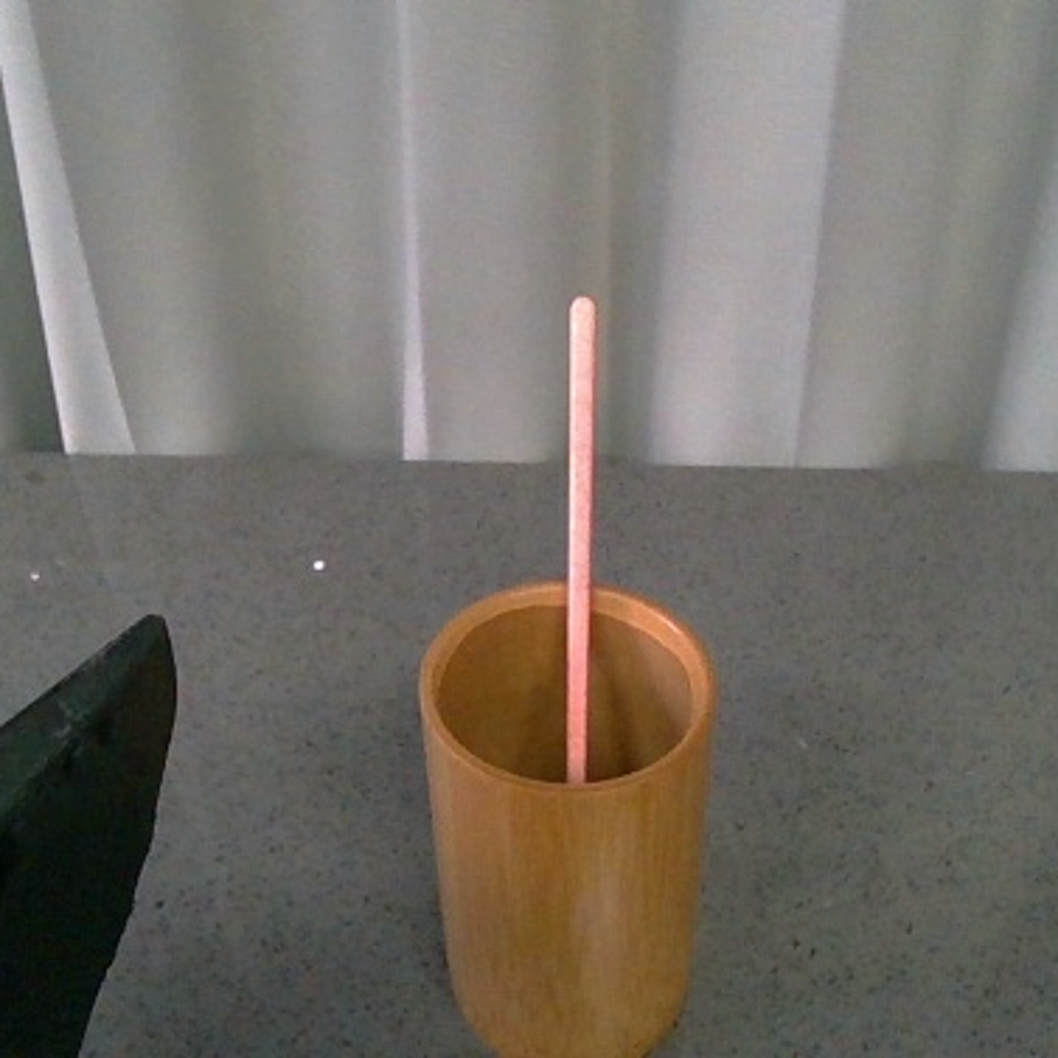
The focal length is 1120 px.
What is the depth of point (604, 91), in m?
0.56
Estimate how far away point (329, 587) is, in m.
0.55
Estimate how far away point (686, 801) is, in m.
0.30
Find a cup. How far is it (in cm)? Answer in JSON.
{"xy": [565, 882], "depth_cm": 29.6}
